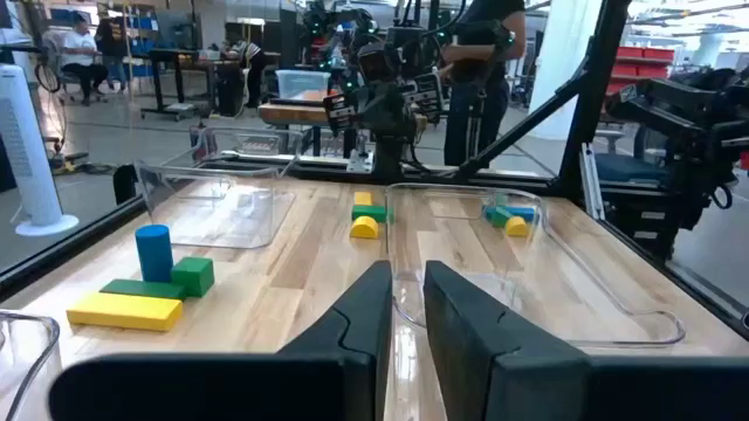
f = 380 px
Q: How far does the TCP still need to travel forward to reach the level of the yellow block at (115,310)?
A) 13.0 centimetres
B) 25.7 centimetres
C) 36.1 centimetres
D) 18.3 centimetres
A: D) 18.3 centimetres
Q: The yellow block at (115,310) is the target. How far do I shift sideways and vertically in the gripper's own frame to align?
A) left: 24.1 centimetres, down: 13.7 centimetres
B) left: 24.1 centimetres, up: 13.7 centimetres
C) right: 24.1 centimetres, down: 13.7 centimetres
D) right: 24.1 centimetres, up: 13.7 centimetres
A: A) left: 24.1 centimetres, down: 13.7 centimetres
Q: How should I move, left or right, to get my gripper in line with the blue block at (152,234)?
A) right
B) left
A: B) left
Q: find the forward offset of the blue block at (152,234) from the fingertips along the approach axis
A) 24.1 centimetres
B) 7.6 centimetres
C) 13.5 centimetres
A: A) 24.1 centimetres
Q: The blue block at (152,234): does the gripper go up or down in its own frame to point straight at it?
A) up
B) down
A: B) down
